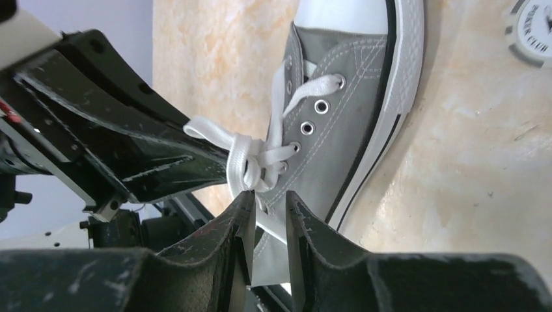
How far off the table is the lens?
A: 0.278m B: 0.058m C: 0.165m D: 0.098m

C

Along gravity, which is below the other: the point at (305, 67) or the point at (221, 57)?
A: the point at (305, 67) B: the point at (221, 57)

B

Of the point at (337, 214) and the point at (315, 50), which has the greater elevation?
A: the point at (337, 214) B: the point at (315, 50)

B

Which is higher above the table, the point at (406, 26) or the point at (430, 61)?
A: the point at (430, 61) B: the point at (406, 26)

B

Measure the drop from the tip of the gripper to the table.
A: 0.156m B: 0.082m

B

